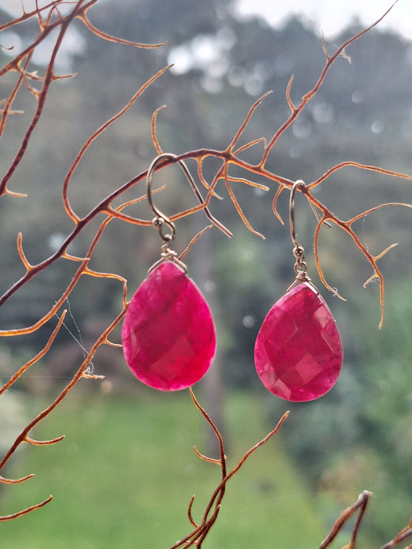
From the lens, the faceted gemstone @ 168,331 is about 4.5 inches away.
The real-world width of the faceted gemstone @ 168,331 is close to 0.5 inches.
